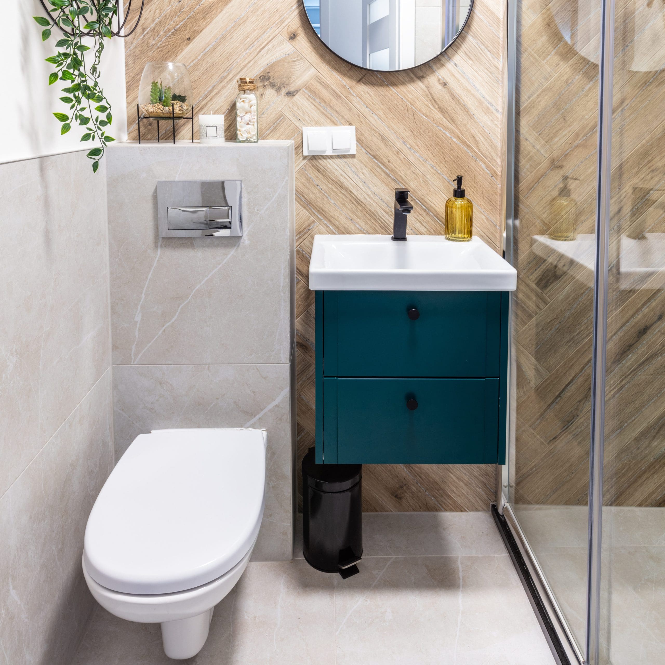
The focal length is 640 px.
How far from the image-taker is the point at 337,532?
1818mm

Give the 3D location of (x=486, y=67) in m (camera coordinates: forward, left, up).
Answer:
(1.87, -0.45, 0.78)

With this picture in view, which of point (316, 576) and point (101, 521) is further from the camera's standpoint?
point (316, 576)

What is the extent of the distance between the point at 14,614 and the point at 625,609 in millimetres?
1153

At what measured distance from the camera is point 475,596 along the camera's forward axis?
1.74 metres

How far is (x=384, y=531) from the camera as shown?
203 cm

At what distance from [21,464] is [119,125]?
3.26ft

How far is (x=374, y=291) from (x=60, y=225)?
73cm

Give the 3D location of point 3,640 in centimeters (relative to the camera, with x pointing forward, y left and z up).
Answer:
(117, 60, -57)

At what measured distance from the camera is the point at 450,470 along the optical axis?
2113 millimetres

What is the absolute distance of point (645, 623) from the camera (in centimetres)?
111

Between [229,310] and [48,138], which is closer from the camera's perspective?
[48,138]

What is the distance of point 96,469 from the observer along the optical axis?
1.65 metres

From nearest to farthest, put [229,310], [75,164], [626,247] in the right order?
[626,247], [75,164], [229,310]

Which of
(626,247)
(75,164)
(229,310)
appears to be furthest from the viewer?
(229,310)

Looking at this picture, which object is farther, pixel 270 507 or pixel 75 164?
pixel 270 507

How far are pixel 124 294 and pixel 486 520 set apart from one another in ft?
4.39

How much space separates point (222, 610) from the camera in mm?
1682

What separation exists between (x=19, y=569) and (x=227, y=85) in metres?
1.37

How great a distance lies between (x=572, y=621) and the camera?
1.50 m

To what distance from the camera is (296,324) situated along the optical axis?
2014 millimetres

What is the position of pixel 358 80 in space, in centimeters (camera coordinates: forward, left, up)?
(188, -8, 74)

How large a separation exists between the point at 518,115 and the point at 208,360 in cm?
111
